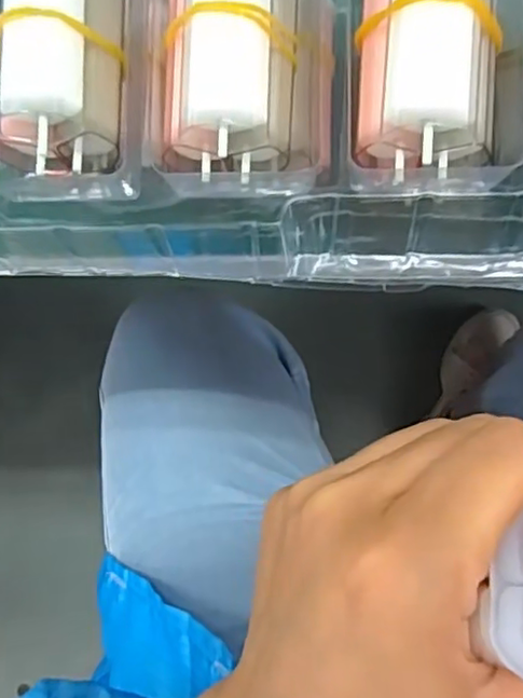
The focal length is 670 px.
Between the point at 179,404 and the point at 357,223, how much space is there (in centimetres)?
24.0

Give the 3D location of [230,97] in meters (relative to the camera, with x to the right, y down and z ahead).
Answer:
(-0.008, -0.064, 0.176)

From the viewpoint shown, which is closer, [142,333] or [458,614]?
[458,614]

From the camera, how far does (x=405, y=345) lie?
925mm

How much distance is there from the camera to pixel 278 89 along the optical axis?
189 mm

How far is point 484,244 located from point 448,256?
10mm

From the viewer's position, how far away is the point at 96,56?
0.19 m

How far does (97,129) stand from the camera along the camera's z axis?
0.18 meters

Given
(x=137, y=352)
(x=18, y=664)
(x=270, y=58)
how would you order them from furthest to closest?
(x=18, y=664) → (x=137, y=352) → (x=270, y=58)

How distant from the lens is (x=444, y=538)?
133 mm

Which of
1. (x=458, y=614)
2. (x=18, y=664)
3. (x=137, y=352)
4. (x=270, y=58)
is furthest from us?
(x=18, y=664)

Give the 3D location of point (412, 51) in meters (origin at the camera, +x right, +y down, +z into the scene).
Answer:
(0.039, -0.076, 0.176)

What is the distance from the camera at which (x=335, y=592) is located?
0.454ft

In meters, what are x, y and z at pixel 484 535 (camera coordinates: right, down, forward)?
(0.045, 0.038, 0.133)

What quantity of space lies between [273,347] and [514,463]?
14.85 inches

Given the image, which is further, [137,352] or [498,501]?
[137,352]

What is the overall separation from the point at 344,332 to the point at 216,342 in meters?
0.47

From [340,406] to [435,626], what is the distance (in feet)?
2.64

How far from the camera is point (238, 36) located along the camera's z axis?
0.18 meters

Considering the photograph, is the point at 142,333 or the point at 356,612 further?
the point at 142,333

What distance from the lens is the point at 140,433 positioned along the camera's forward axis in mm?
417

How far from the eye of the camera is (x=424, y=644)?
13.1cm

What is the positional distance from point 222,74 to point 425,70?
0.171 feet
